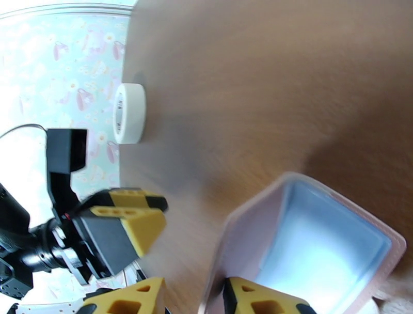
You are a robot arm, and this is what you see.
the card holder at x=310, y=242 camera depth = 11.9cm
larger camera distance the point at x=105, y=152 or the point at x=347, y=114 = the point at x=105, y=152
extra camera distance the point at x=141, y=124 compared to the point at x=271, y=73 = 22.1cm
the point at x=161, y=224 to the point at x=320, y=292 depth separation = 6.9cm
the point at x=338, y=304 depth (from camera) = 9.7cm
